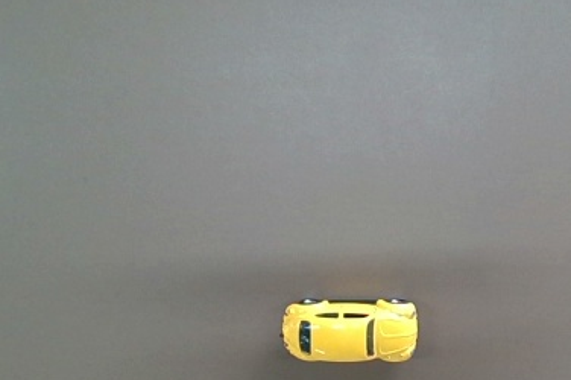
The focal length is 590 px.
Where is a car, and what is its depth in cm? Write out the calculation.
Pixel: (350, 332)
Endpoints: (281, 330), (418, 330)
Apparent size = 418 - 281 = 137 px
Physical size ≈ 10.5 cm
Distance = focal length · physical size / apparent size = 590 · 10.5 / 137 = 45.2 cm
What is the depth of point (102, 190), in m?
0.460
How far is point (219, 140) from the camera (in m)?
0.457
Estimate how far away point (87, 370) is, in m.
0.479
